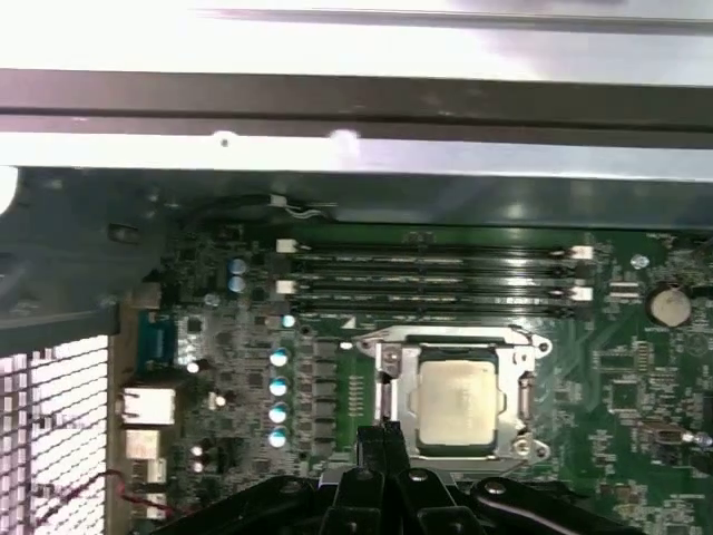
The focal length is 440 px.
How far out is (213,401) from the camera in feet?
0.750

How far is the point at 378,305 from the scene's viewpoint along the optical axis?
0.233 metres

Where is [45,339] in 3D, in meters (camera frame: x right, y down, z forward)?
(-0.108, 0.024, 0.153)

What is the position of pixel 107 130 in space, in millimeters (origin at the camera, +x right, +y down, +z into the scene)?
(-48, -27, 85)

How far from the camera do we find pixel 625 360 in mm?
235

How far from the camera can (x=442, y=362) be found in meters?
0.226

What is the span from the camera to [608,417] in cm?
23.4

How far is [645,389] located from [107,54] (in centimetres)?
35.6

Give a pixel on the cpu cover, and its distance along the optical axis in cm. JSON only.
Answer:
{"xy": [446, 354], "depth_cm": 22.8}

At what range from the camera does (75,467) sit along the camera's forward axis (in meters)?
0.175

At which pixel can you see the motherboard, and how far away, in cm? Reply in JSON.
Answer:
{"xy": [624, 368], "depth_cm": 23.5}

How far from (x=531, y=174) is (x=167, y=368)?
206 millimetres

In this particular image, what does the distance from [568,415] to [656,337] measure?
2.50 inches

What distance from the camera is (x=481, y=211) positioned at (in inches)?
7.62

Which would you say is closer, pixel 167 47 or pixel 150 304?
pixel 150 304

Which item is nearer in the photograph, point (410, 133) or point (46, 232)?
point (410, 133)

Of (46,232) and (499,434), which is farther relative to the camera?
(499,434)

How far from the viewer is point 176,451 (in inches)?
8.99

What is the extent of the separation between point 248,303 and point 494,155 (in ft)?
0.569
